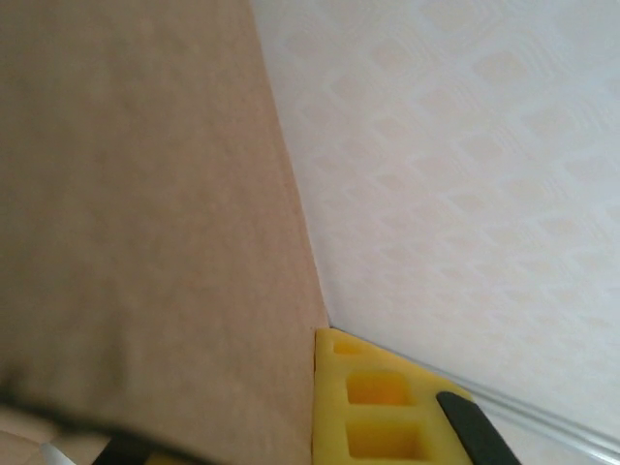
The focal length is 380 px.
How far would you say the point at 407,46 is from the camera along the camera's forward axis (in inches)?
9.68

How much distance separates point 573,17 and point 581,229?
0.166m

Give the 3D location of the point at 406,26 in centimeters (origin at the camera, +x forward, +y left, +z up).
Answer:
(23.6, -6.1, 12.8)

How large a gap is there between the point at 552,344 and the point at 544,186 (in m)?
0.263

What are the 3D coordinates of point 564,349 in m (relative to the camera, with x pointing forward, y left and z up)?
(0.439, -0.299, -0.138)

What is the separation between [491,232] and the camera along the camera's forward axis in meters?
0.344

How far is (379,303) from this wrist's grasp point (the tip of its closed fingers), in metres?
0.524

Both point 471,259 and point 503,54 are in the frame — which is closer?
point 503,54

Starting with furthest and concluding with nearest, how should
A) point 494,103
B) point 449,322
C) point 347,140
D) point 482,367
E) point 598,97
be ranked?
point 482,367 > point 449,322 > point 347,140 > point 494,103 > point 598,97

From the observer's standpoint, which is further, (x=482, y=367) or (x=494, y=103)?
(x=482, y=367)

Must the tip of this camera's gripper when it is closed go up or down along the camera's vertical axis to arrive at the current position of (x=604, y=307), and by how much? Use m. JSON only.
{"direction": "down", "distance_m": 0.042}

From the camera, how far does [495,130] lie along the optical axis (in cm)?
26.1

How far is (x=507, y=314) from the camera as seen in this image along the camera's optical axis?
1.442 ft

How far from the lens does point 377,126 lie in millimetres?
312

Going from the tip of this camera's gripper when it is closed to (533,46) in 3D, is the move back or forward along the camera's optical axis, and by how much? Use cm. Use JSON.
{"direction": "forward", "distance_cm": 11.4}

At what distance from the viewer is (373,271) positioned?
0.523m

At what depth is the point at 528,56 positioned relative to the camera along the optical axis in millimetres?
215

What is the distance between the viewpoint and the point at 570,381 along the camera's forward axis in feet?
1.622

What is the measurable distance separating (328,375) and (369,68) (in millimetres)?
253

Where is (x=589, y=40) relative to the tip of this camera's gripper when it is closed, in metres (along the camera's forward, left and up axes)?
(0.100, -0.145, 0.129)

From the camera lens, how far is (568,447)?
611 mm

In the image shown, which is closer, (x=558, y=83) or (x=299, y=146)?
(x=558, y=83)

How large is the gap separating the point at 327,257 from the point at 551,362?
321 mm

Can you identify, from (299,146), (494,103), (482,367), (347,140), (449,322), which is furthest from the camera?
(482,367)

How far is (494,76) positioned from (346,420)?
0.242 m

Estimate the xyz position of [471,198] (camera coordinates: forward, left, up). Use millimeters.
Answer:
(323, -139, 28)

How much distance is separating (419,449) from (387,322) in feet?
2.018
